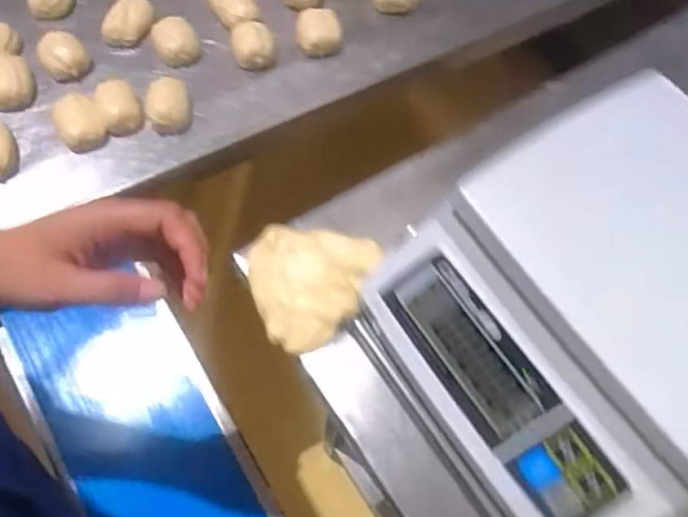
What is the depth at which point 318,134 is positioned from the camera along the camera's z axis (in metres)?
0.699

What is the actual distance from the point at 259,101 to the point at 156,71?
126 mm

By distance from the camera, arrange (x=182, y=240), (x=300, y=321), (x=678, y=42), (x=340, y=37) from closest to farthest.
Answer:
(x=182, y=240), (x=300, y=321), (x=678, y=42), (x=340, y=37)

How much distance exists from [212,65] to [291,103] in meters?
0.105

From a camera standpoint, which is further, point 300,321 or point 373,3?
point 373,3

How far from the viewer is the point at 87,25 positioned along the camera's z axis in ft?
2.388

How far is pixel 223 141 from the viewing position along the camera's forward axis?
0.658 metres

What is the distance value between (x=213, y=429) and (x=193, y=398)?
0.127ft

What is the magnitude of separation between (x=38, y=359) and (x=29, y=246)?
370mm

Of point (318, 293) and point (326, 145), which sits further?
point (326, 145)

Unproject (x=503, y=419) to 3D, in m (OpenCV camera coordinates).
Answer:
(0.107, 0.109, 0.411)

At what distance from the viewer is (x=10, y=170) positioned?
2.040ft

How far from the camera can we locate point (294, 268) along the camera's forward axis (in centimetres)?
49.9

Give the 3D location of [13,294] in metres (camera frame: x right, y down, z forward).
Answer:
(-0.176, 0.019, 0.315)

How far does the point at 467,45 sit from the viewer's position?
29.18 inches

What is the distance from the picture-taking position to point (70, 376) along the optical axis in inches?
25.01

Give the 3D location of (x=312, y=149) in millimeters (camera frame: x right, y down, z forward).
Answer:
(-37, -125, 710)

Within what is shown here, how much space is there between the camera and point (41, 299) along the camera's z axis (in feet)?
1.029

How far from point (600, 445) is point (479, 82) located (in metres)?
0.440

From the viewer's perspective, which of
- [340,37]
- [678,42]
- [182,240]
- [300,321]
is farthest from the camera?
[340,37]

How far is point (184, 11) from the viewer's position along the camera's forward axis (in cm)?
74.5

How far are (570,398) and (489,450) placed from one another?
6.5 cm

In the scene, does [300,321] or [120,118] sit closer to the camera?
[300,321]
